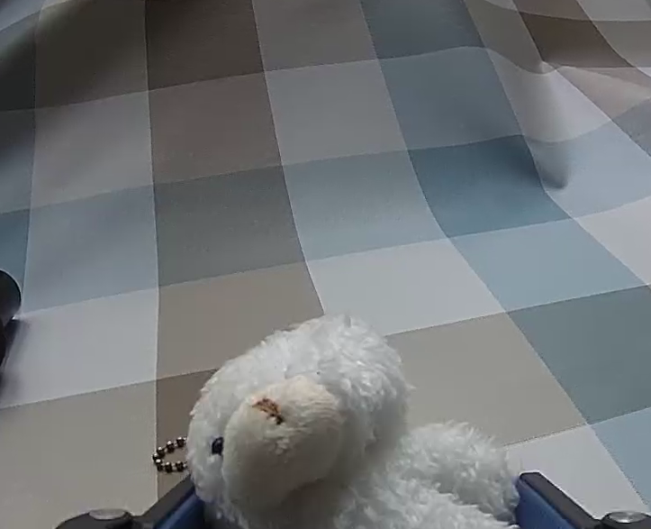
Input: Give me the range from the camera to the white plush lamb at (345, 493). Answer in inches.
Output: about 4.4 in
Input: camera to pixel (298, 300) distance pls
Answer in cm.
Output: about 25.6 cm
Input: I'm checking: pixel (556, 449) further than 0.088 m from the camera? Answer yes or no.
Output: yes
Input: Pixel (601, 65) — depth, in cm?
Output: about 39.9 cm
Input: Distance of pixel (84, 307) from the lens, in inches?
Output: about 10.4 in
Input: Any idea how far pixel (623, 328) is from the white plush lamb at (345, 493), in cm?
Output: about 15.0 cm
